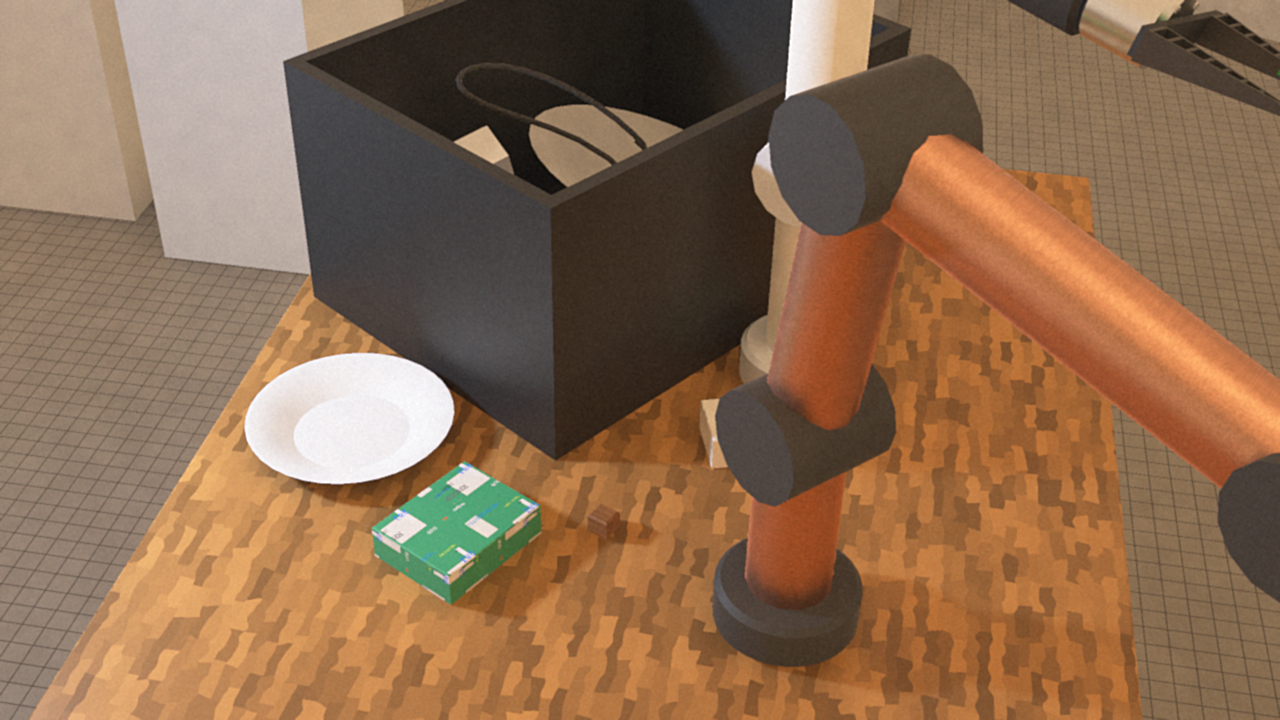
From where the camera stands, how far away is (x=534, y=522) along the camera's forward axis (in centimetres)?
108.5

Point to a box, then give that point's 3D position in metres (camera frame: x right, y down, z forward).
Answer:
(457,531), at (-0.124, 0.117, 1.059)

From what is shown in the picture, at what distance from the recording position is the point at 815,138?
30.35 inches

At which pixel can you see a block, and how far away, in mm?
(603, 521), 1087 mm

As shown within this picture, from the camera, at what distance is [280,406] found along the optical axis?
3.899 ft

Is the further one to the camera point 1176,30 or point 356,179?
point 356,179

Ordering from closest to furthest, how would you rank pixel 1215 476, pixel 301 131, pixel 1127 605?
pixel 1215 476 → pixel 1127 605 → pixel 301 131

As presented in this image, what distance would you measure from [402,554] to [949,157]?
1.586 feet

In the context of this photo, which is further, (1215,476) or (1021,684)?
(1021,684)

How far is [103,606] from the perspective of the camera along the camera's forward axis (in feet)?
3.398

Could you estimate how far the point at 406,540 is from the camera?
1052 mm

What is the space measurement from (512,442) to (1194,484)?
137.8 centimetres

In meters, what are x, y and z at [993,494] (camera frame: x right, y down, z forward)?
(0.259, 0.099, 1.141)

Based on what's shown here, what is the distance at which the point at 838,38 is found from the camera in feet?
3.426

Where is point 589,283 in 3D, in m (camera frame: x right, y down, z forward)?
(-0.036, -0.054, 1.097)

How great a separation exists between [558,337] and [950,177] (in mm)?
404

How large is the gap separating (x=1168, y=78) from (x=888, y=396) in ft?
8.474

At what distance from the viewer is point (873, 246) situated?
808mm

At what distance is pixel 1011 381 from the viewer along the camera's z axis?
49.20 inches
